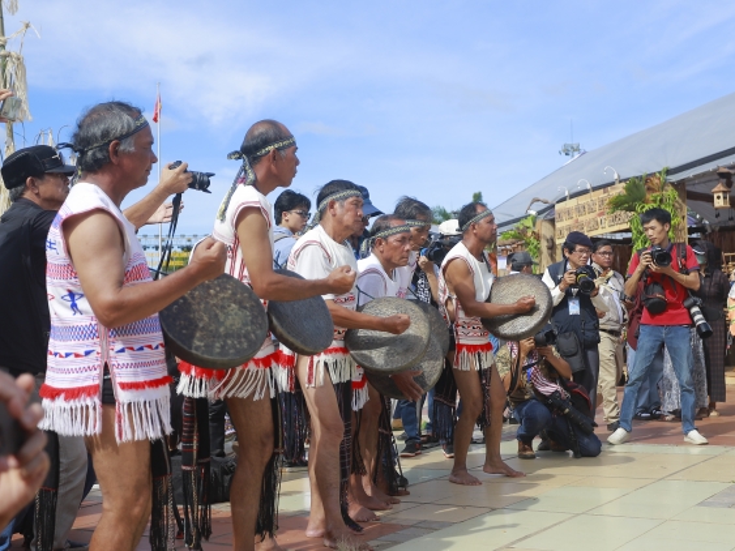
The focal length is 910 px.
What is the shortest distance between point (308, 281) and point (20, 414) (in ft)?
8.53

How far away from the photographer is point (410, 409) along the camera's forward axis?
7.77 m

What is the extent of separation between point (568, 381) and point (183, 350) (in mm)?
4756

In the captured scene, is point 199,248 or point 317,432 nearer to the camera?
point 199,248

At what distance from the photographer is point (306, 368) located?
4.61 m

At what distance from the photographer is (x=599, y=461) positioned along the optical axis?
699cm

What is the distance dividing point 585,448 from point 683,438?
1479 mm

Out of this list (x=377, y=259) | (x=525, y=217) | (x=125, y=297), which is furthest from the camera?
(x=525, y=217)

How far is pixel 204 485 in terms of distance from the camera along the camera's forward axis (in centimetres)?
409

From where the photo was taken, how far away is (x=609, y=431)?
8752mm

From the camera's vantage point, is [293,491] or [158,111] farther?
[158,111]

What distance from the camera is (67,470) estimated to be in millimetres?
4159

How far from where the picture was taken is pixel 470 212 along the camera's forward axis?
21.0 ft

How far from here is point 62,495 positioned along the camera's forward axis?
4218 millimetres

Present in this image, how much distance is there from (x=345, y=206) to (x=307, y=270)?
46cm

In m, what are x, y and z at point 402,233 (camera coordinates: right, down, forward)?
(0.22, -0.26, 5.65)

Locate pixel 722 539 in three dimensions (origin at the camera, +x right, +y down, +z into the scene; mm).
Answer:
(1743, 1298, 4470)

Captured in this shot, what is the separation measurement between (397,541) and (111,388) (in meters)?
2.27

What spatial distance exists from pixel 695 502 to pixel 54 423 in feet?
13.1

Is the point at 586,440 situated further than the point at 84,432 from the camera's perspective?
Yes

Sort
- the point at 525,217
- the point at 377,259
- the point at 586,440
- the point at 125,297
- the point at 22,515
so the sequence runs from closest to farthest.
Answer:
the point at 125,297, the point at 22,515, the point at 377,259, the point at 586,440, the point at 525,217

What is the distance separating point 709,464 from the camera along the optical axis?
21.9 ft

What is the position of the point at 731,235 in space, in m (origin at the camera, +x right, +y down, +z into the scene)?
(6.17, -0.67, 15.43)
